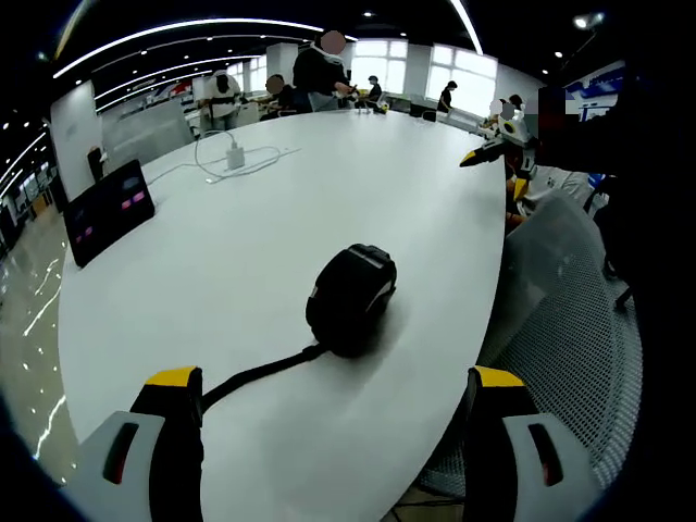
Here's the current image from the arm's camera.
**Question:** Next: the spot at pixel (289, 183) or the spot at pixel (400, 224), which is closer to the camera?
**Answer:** spot at pixel (400, 224)

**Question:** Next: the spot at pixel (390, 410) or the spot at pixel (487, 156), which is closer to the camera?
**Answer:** spot at pixel (390, 410)

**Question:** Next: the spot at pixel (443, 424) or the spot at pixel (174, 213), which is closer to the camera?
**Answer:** spot at pixel (443, 424)

